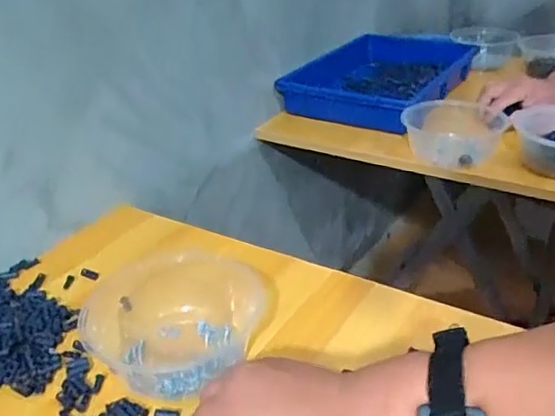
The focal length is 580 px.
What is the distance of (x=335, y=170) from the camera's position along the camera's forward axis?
1.17 metres

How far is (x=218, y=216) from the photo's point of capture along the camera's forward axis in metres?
0.95

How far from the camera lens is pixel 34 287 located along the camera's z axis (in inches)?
22.95

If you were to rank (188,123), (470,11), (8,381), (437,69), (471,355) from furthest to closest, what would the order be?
(470,11) > (437,69) > (188,123) > (8,381) > (471,355)

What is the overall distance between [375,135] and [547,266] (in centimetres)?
46.7

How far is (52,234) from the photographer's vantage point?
65.6cm

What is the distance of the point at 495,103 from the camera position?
0.90 metres

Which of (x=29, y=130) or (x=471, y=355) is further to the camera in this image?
(x=29, y=130)

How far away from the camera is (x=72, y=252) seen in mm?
626

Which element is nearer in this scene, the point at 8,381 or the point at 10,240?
the point at 8,381

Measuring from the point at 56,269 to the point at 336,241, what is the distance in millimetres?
736

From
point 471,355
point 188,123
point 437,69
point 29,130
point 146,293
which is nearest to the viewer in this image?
point 471,355

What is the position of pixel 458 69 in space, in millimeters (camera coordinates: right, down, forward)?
(327, -251, 1043)

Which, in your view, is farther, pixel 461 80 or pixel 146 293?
pixel 461 80

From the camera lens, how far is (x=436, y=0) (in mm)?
1775

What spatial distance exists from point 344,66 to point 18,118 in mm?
562

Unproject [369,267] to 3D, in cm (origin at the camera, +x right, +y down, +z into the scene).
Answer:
(21.4, 13.8, 135.8)

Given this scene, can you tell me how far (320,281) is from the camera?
571mm

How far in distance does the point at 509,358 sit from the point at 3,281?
19.43 inches

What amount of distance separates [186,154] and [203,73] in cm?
12.3

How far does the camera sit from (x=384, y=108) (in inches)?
34.05

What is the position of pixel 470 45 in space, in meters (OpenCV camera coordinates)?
(0.357, -0.301, 1.071)

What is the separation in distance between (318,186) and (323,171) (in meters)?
0.03
